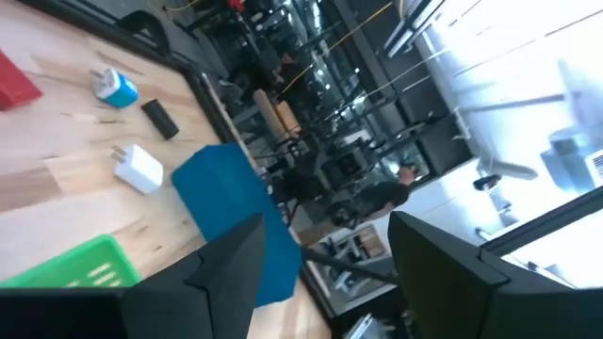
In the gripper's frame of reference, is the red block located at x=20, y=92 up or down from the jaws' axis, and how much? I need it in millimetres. Up: 31 mm.
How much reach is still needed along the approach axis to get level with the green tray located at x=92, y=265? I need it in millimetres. 80 mm.
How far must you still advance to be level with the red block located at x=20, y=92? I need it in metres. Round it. 0.17 m.
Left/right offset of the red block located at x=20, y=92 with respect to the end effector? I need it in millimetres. Left: 255 mm.
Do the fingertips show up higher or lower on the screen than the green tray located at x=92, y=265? Higher.
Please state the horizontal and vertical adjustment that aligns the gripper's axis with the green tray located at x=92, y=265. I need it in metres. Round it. Left: 0.16 m, then down: 0.08 m.
